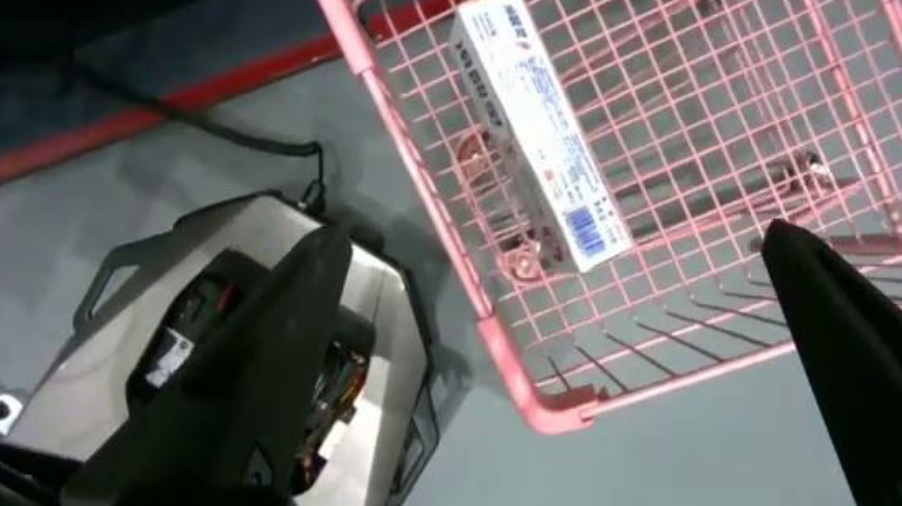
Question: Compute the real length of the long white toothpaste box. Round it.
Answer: Around 20 cm.

